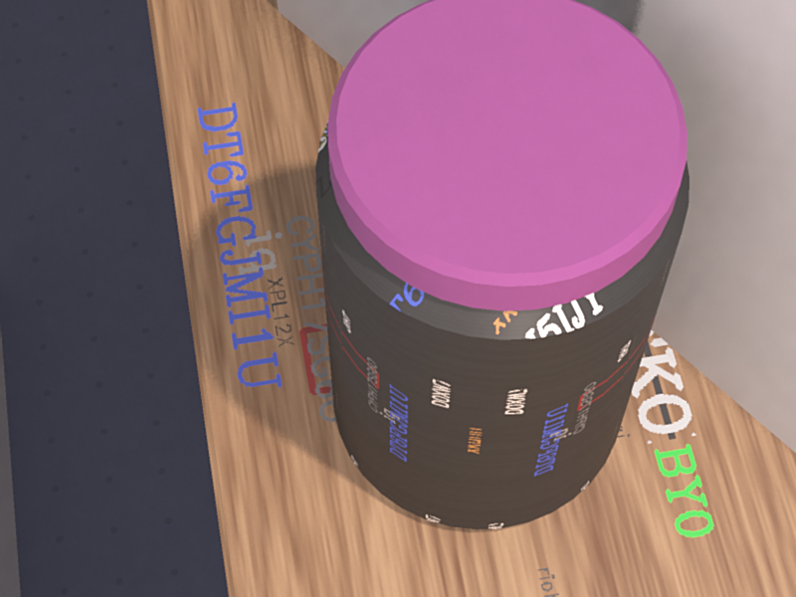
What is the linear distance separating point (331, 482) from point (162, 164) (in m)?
0.945

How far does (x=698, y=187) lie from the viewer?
0.416m

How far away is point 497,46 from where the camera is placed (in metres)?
0.359

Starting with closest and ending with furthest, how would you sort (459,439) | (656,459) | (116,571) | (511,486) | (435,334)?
(435,334) → (459,439) → (511,486) → (656,459) → (116,571)

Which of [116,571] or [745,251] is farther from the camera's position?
[116,571]

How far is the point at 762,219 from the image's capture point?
40.3 centimetres

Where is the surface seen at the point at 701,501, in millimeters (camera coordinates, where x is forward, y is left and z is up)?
(463, -89, -60)

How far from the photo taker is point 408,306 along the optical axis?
0.348 meters

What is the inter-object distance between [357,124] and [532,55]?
1.73 inches

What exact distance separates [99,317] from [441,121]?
0.991m

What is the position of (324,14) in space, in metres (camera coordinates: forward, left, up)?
(0.522, 0.024, 0.094)

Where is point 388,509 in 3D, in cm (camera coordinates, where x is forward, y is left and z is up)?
(46.2, 0.3, -6.2)

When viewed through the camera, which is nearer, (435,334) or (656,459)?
(435,334)

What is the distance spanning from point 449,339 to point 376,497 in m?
0.125

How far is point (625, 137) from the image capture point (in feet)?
1.140

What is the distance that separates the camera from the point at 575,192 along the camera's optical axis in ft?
1.118

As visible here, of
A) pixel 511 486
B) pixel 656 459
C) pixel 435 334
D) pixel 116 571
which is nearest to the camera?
pixel 435 334

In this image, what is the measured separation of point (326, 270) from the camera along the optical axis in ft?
1.246

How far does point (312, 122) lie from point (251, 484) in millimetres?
130

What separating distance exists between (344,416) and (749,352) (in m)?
0.118

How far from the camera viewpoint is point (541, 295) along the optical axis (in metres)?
0.336

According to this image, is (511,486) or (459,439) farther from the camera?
(511,486)

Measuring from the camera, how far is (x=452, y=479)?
0.421 meters
